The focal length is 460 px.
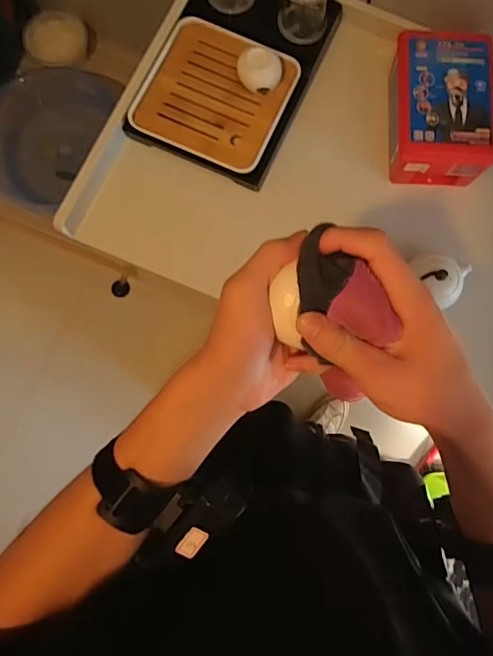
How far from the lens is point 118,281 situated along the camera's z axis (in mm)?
1521

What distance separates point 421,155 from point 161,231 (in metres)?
0.413

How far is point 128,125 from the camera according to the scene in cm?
68.6

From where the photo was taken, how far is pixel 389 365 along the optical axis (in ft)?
0.893

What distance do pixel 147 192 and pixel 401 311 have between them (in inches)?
21.79

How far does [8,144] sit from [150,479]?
3.215ft

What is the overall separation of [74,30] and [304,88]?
66.3 centimetres

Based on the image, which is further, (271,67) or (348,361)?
(271,67)

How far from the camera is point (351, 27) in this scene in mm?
676

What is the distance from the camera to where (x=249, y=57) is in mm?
624

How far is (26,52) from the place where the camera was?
105.4 cm

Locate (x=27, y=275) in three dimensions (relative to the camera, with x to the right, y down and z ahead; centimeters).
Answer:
(-64.8, -17.2, 150.6)

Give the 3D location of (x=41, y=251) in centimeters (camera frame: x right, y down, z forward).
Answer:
(-59.6, -24.1, 147.1)

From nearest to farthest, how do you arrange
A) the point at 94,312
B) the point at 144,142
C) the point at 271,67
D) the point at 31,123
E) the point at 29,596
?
the point at 29,596, the point at 271,67, the point at 144,142, the point at 31,123, the point at 94,312

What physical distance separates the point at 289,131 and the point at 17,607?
66.5cm

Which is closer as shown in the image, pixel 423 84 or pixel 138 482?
pixel 138 482

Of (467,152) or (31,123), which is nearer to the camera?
(467,152)

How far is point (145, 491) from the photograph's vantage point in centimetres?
32.7

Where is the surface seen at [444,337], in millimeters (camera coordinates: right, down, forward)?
(124, 5, 271)

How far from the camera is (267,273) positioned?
289 millimetres

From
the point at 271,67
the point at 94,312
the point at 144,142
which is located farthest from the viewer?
the point at 94,312

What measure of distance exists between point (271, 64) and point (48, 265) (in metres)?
1.075

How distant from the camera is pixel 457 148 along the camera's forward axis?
1.862 ft
